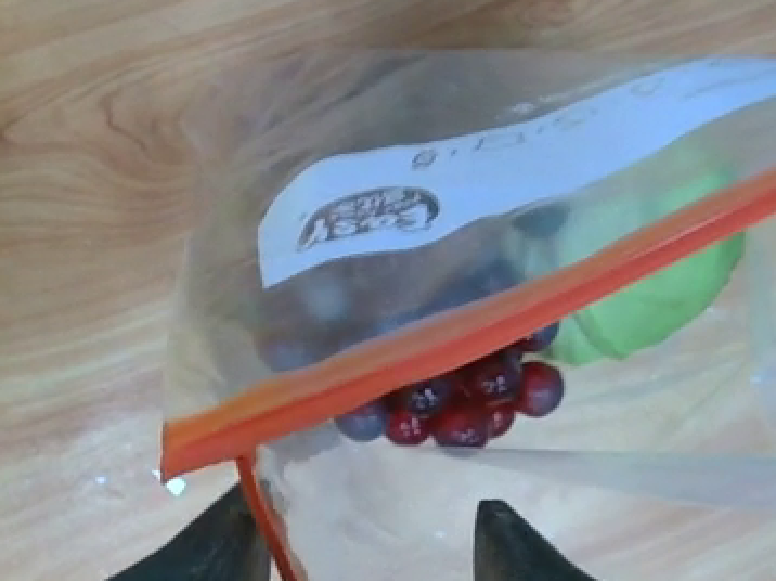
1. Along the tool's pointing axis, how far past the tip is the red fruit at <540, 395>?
Around 4.0 in
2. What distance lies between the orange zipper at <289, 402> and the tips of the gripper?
Around 1.6 in
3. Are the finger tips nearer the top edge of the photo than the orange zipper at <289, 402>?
No
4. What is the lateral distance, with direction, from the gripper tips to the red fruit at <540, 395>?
Right 2.1 in
